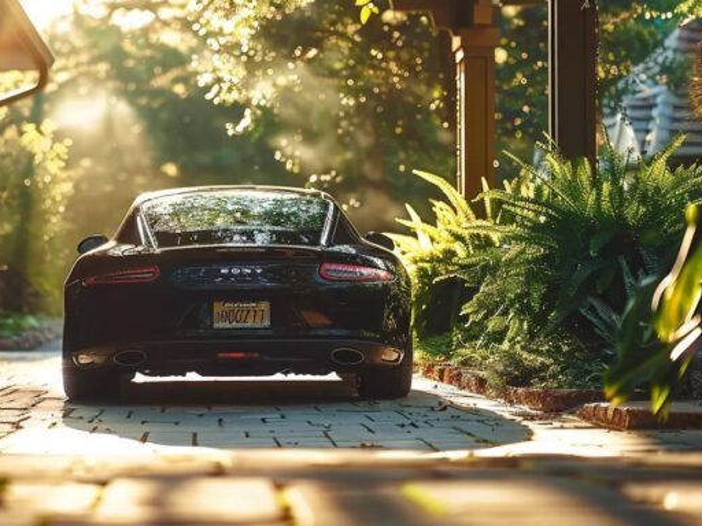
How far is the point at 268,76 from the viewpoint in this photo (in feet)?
89.4

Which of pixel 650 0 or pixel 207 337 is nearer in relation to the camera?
pixel 207 337

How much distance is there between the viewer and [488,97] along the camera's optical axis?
49.5 feet

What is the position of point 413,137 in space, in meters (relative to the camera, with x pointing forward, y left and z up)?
(27.79, -1.02, 2.06)

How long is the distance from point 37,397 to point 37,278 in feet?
66.6

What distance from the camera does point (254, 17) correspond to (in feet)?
47.7

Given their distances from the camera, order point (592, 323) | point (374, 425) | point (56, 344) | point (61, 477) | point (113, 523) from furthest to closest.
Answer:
point (56, 344), point (592, 323), point (374, 425), point (61, 477), point (113, 523)

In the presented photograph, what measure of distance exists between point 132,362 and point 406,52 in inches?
708

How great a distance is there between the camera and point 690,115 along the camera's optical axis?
22.9 metres

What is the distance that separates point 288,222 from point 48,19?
44957 millimetres

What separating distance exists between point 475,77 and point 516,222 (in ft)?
14.8

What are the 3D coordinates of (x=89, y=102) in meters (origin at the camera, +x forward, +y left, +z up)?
(54.55, 8.54, 5.28)

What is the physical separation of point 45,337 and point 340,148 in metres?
6.24

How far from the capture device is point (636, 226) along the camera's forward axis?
9462 mm

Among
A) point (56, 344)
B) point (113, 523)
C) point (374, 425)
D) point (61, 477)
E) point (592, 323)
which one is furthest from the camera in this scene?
point (56, 344)

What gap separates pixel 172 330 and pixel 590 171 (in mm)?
2721

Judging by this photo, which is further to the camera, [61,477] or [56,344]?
[56,344]

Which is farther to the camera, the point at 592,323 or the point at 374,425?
the point at 592,323

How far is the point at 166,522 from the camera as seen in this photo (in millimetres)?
3442

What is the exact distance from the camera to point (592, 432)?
6994 mm

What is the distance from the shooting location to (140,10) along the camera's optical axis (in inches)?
1470

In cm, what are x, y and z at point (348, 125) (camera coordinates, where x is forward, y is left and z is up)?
(2840, 4, 232)

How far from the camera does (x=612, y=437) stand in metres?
6.65
